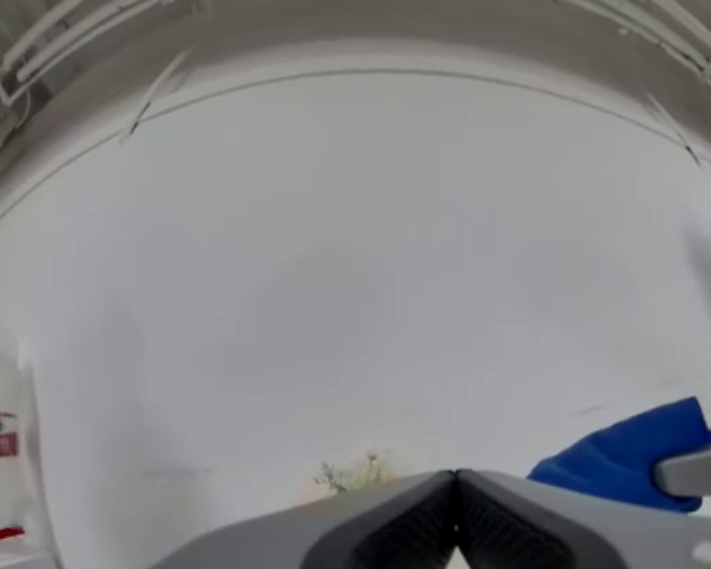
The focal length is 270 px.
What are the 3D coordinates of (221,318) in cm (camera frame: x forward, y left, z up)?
(49.8, 24.5, -5.4)

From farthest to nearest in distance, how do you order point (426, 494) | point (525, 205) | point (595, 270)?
point (525, 205)
point (595, 270)
point (426, 494)

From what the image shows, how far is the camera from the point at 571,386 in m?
0.346

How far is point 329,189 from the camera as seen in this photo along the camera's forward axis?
0.606 metres

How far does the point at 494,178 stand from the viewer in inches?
23.02

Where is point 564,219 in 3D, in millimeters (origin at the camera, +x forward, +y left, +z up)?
(513, -471, 178)

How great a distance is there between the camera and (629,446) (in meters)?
0.089

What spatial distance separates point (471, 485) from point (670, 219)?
42.45 inches

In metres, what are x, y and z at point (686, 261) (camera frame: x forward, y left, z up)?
(0.426, -0.942, 0.139)

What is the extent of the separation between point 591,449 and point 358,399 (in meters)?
0.334

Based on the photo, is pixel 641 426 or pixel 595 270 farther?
pixel 595 270

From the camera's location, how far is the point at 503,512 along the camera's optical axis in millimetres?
54

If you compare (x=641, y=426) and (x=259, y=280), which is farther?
(x=259, y=280)

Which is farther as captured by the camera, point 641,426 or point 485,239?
point 485,239

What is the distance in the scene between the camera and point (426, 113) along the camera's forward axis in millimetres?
726

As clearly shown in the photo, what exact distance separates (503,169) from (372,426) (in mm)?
652

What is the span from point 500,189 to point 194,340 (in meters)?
0.701

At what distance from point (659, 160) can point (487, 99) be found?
786 mm

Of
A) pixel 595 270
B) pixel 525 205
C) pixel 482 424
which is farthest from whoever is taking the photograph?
pixel 525 205

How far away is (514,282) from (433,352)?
0.214m

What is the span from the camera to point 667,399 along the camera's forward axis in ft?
0.932

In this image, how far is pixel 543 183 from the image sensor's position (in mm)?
571

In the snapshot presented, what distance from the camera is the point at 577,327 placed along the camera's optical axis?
394 millimetres
